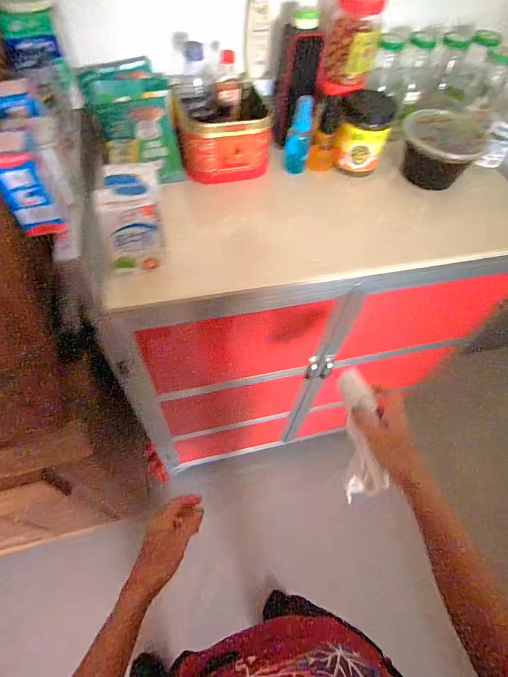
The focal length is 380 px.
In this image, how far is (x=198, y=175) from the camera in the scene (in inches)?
25.32

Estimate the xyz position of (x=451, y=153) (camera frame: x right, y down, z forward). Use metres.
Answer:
(0.347, -0.324, 0.660)

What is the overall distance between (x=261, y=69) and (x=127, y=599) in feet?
2.687

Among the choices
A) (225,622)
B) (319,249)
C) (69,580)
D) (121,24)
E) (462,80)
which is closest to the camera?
(121,24)

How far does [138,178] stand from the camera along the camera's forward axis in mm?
461

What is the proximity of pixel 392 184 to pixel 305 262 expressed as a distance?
0.256m

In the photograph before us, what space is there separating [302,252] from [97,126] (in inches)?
19.09

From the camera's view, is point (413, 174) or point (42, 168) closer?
point (42, 168)

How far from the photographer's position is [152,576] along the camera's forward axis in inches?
17.36

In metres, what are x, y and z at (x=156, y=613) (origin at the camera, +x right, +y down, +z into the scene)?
(-0.290, 0.822, 1.123)

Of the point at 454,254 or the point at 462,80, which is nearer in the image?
the point at 462,80

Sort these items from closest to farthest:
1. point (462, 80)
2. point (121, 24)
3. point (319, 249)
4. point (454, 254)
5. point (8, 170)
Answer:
point (8, 170), point (121, 24), point (462, 80), point (454, 254), point (319, 249)

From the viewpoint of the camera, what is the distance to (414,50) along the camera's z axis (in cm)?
66.0

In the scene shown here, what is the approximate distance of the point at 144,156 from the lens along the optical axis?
0.631 meters

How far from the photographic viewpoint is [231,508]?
4.311 ft

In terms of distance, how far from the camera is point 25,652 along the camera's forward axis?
1.224 metres

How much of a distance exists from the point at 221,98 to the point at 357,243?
1.306ft

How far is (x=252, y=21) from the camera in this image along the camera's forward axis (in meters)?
0.604

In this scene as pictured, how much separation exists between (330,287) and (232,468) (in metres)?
0.772

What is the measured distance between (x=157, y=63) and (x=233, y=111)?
0.160 meters

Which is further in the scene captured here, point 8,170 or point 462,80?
point 462,80

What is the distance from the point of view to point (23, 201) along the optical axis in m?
0.388

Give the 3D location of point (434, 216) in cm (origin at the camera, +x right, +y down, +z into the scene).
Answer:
(35.9, -24.2, 74.8)
